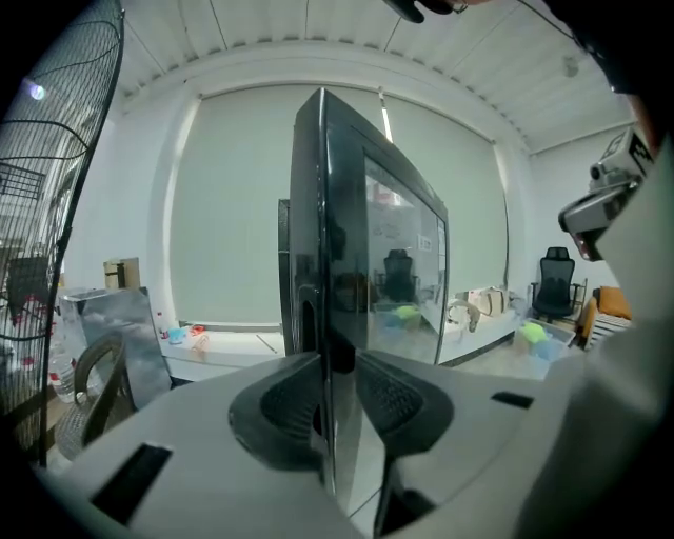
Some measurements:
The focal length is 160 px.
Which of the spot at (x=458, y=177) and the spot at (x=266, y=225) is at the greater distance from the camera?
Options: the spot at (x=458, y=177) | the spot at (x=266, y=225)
the spot at (x=458, y=177)
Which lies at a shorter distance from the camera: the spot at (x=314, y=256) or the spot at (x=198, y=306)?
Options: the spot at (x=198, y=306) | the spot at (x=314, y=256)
the spot at (x=314, y=256)
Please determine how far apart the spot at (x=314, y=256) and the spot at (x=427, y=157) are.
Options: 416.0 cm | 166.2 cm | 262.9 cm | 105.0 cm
166.2 cm
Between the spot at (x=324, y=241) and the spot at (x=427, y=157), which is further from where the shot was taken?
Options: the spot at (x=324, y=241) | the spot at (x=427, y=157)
the spot at (x=427, y=157)
